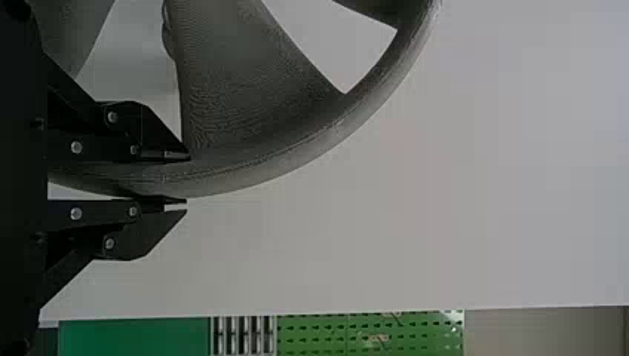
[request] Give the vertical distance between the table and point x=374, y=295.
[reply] 0 millimeters
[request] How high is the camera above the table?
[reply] 374 millimeters
